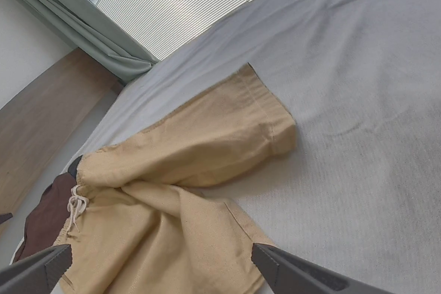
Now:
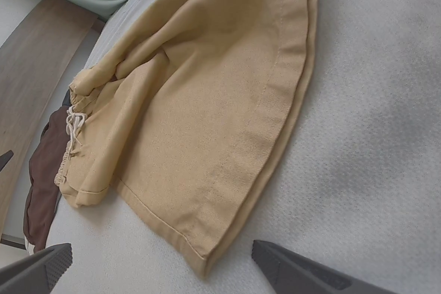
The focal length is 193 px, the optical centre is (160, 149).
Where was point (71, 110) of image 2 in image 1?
[75, 190]
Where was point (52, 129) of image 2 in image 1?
[54, 194]
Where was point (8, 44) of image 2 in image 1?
[30, 88]
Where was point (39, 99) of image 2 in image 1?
[47, 149]
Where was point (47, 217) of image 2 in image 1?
hidden
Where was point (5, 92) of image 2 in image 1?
[16, 134]
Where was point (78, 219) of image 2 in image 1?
out of view
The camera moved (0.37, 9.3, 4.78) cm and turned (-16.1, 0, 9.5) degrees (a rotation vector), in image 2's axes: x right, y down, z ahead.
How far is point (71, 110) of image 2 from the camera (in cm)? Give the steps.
In image 1: (75, 190)
Lens distortion: too large to triangulate
Estimated depth ≈ 39.5 cm
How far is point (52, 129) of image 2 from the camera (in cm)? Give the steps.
In image 1: (54, 194)
Lens distortion: too large to triangulate
Estimated depth ≈ 50.3 cm
